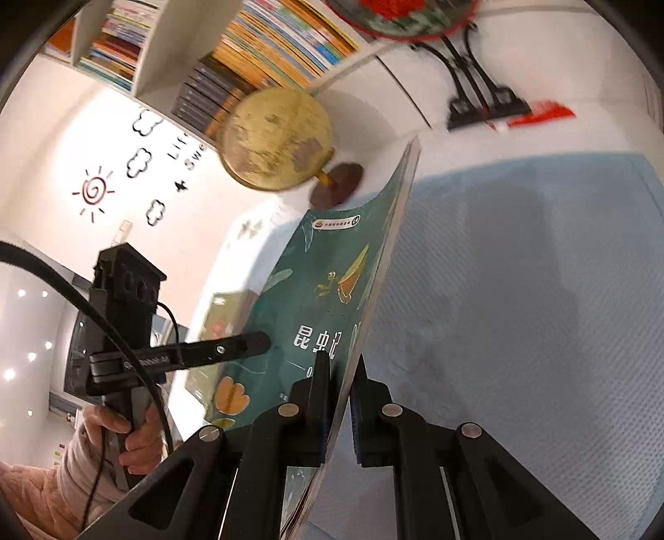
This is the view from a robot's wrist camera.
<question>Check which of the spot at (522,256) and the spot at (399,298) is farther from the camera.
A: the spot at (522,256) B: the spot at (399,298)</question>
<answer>B</answer>
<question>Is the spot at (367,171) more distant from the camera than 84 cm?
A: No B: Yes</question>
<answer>A</answer>
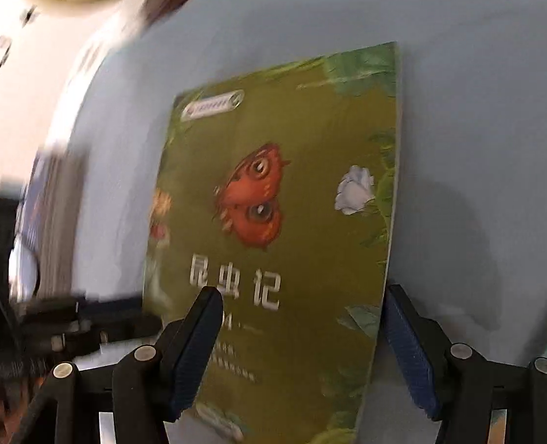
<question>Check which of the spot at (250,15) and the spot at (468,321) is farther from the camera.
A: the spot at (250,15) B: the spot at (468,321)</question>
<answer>A</answer>
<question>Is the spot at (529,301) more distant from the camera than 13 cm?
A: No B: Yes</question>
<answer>A</answer>
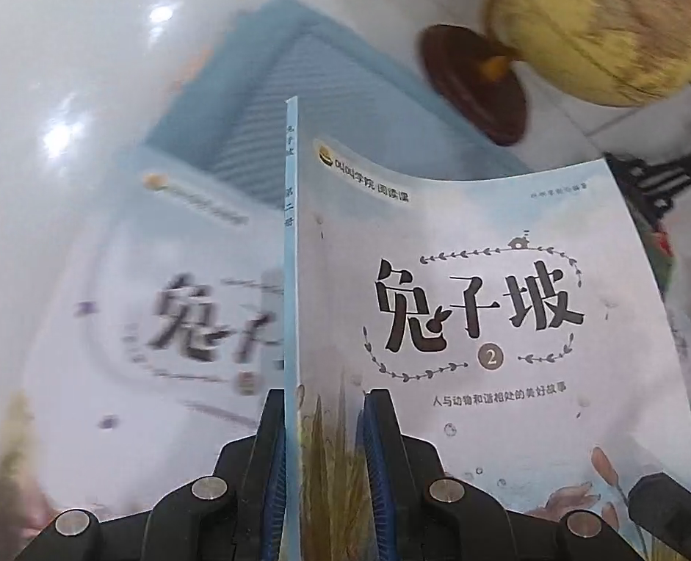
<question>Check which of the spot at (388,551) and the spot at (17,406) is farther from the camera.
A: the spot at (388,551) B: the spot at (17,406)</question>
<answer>B</answer>
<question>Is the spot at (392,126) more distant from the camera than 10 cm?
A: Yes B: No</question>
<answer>A</answer>
